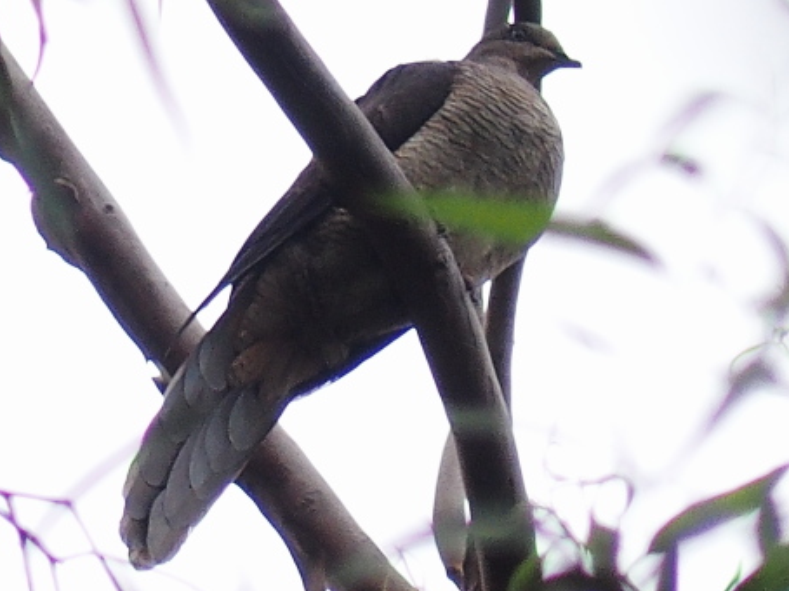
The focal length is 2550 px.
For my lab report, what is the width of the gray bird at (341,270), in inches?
I'd estimate 4 inches.

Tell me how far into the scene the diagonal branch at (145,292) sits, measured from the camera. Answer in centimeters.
Estimated at 134 centimeters.

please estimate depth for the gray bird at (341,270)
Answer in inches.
The camera is 56 inches from the gray bird at (341,270).

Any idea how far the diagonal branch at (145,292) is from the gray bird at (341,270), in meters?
0.13 meters or so.

